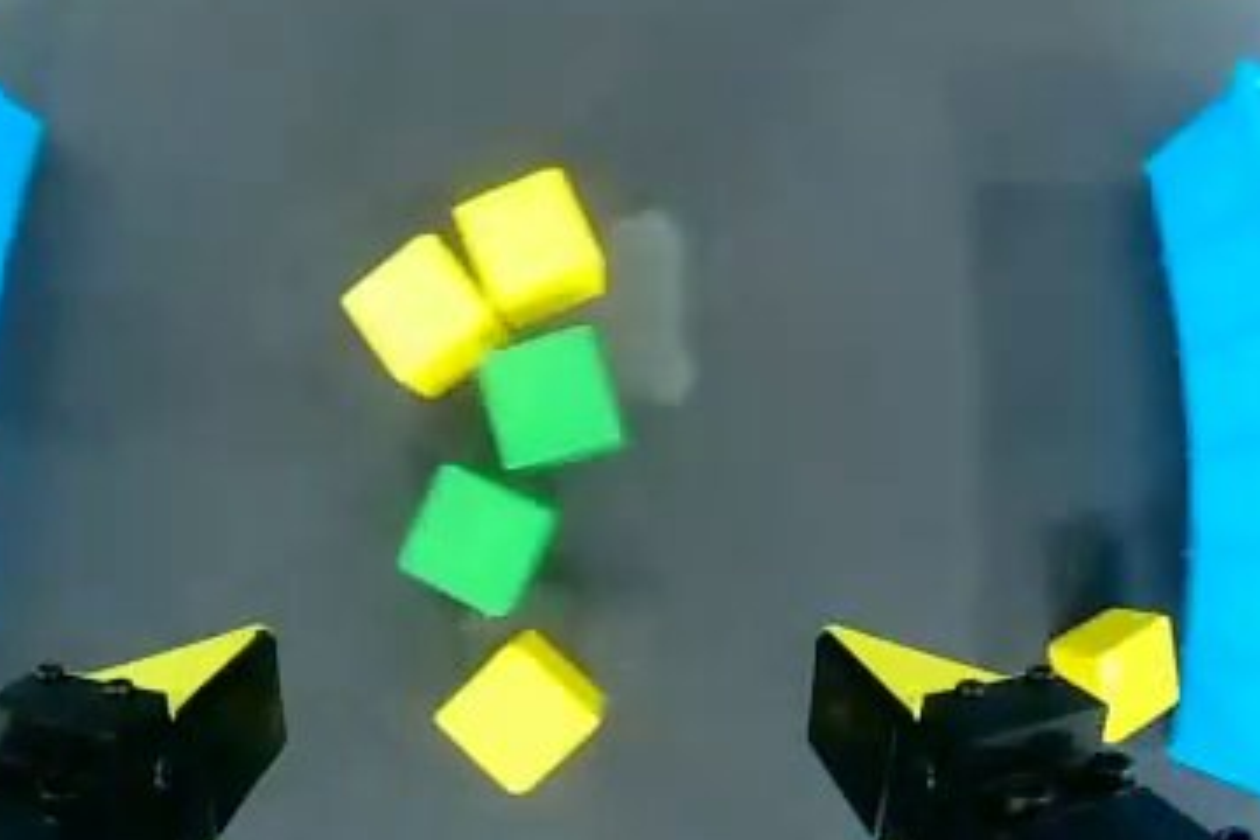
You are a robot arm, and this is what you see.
### What does the green cube at x=554, y=407 measure across?
30 millimeters

### Compute the depth of the yellow cube at x=530, y=705 in camera coordinates.
163 millimeters

### How far is the yellow cube at x=530, y=705 located from the green cube at x=554, y=407?
72 millimeters

